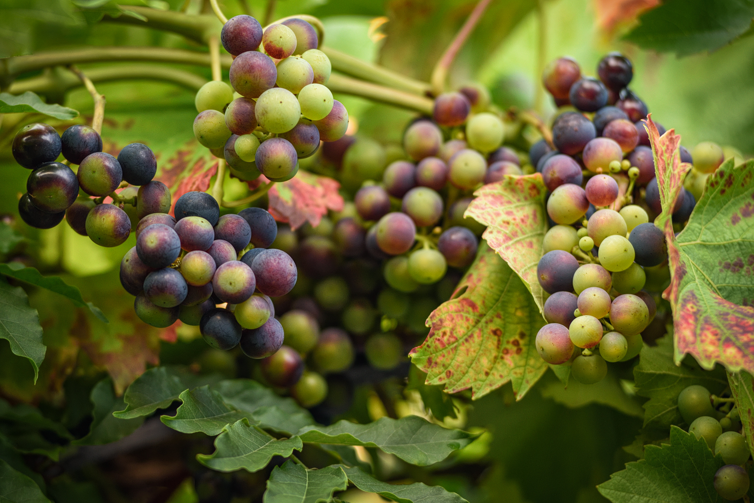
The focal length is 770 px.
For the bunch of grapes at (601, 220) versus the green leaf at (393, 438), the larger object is the bunch of grapes.
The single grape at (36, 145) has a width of 17 mm.
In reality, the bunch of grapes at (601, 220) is 50 mm wide.
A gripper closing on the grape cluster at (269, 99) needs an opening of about 50 mm.
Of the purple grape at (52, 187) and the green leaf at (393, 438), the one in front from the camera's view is the purple grape.
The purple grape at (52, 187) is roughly 17 mm across.
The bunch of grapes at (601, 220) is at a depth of 275 mm.
